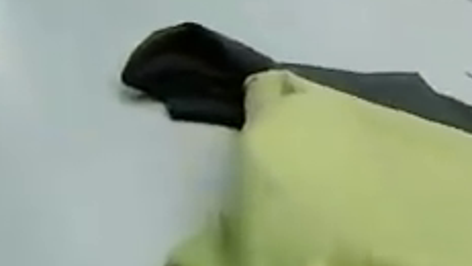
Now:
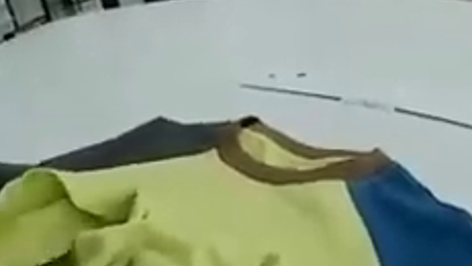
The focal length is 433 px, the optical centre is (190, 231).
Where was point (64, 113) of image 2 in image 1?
[257, 19]
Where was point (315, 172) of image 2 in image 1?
out of view
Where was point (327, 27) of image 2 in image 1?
out of view
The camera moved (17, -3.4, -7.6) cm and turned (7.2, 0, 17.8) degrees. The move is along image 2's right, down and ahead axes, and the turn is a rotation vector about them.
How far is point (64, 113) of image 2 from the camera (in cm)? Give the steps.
Same point in image 1: (257, 19)
Lens distortion: too large to triangulate
Depth ≈ 52.7 cm
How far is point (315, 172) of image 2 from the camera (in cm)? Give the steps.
Same point in image 1: out of view, so can't triangulate
Depth ≈ 27.8 cm
